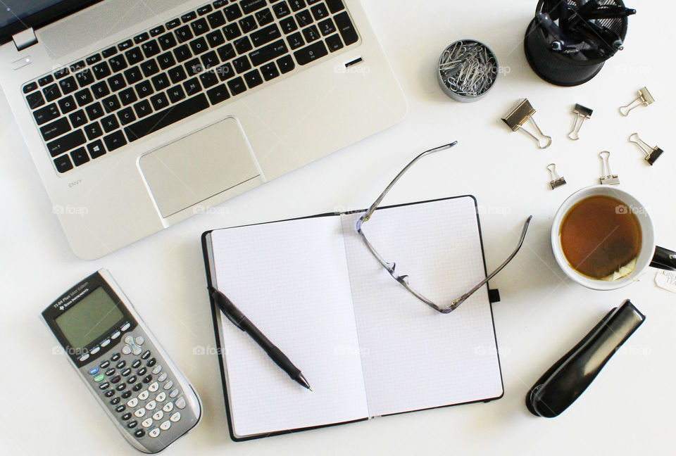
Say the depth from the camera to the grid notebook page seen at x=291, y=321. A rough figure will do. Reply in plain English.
Measured from the camera, the grid notebook page seen at x=291, y=321 is 66 cm away.

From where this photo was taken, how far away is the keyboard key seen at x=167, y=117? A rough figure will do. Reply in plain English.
The z-distance from the camera to the keyboard key seen at x=167, y=117 is 65 cm.

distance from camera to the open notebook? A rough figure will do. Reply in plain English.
The open notebook sits 66 cm from the camera.

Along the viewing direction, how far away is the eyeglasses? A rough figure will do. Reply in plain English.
From the viewpoint of this photo, the eyeglasses are 67 cm away.

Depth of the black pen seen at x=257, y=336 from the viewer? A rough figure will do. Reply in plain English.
The depth of the black pen seen at x=257, y=336 is 65 cm.

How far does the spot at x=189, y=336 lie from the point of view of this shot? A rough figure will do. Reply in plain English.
Seen from the camera, the spot at x=189, y=336 lies at a depth of 68 cm.

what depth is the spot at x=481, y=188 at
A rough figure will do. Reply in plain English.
The spot at x=481, y=188 is at a depth of 69 cm.

